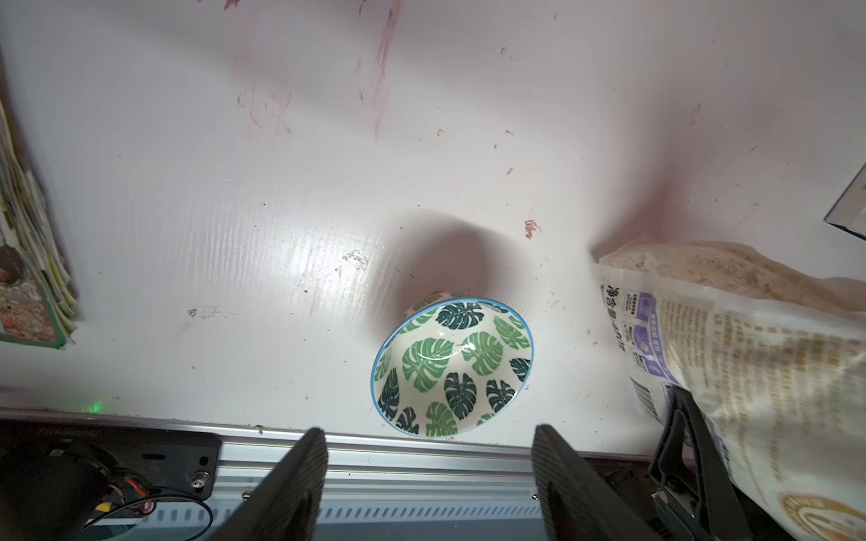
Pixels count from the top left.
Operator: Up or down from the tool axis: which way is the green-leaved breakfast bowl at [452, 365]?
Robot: Move down.
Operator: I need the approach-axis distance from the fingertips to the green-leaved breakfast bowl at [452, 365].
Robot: About 143 mm.
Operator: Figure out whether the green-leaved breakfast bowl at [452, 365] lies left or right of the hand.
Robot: The answer is right.
